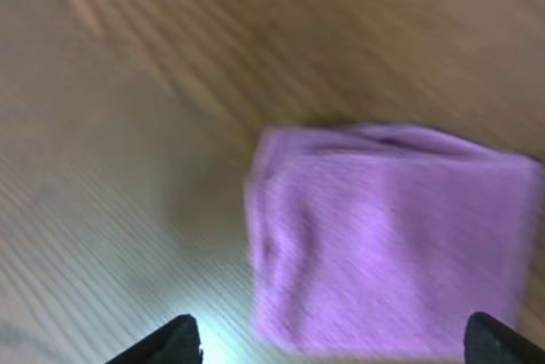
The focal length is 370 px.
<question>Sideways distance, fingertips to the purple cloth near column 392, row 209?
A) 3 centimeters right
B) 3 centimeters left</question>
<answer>A</answer>
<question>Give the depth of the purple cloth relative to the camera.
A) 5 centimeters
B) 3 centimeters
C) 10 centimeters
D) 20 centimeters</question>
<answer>D</answer>
